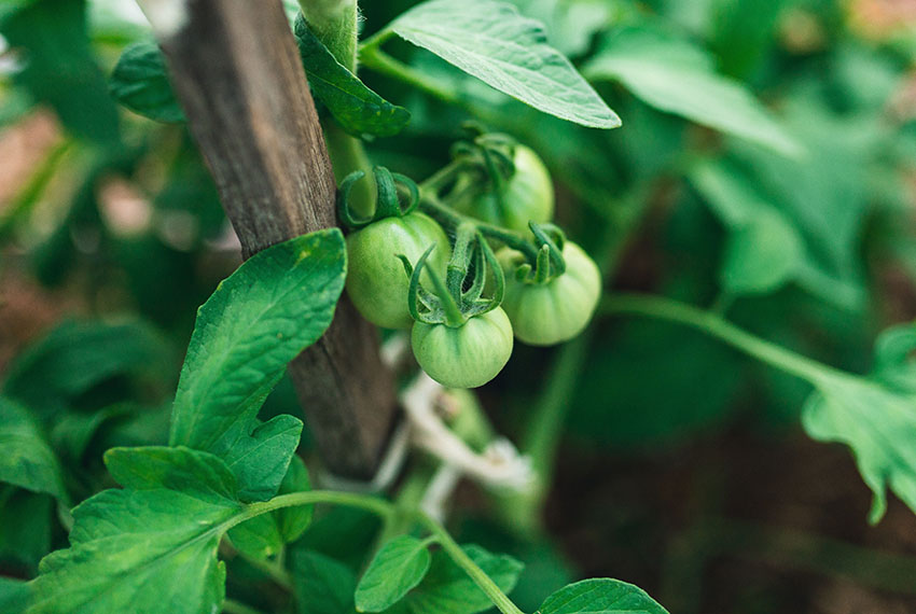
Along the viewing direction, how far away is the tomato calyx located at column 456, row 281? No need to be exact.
258 mm

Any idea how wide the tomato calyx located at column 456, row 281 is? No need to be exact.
28 mm

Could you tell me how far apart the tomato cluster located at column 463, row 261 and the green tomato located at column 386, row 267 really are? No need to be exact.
21 mm

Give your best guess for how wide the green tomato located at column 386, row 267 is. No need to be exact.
32 mm

